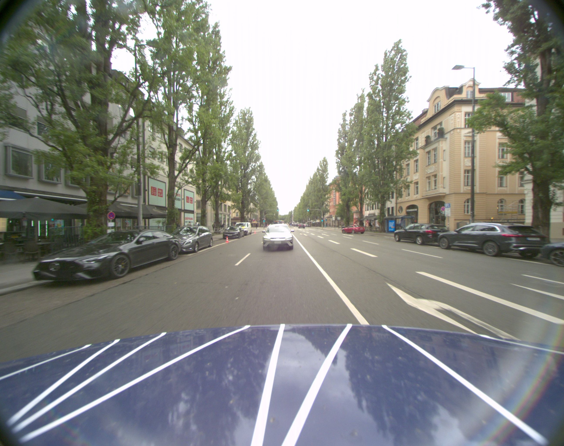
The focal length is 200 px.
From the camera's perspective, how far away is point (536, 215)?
12.4 meters

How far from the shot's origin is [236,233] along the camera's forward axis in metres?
21.4

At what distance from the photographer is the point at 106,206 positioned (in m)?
11.3

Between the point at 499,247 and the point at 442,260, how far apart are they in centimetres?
323

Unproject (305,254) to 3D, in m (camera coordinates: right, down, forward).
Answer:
(1.13, 1.49, 9.92)

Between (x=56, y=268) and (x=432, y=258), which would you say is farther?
(x=432, y=258)

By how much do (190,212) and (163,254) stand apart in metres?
31.3

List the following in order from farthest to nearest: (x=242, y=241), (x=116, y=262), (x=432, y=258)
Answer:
1. (x=242, y=241)
2. (x=432, y=258)
3. (x=116, y=262)

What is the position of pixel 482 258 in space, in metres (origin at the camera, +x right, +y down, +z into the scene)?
(9.50, 1.58, 9.45)

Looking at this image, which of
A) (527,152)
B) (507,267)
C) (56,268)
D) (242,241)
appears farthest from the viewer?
(242,241)

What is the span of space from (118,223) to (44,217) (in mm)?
13711

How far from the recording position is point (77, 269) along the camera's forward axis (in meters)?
5.16

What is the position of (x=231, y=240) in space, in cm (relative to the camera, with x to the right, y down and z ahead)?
(-547, 158, 2091)

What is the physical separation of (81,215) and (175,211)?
747cm

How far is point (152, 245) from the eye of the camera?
7530 millimetres

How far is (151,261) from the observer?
748 centimetres

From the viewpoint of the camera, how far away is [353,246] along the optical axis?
13322 mm

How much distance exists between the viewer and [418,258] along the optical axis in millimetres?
8951

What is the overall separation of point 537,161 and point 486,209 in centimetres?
2198

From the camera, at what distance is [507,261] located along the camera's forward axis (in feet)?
28.5

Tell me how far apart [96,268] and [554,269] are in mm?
14900

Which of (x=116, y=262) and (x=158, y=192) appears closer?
(x=116, y=262)

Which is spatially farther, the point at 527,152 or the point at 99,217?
the point at 527,152
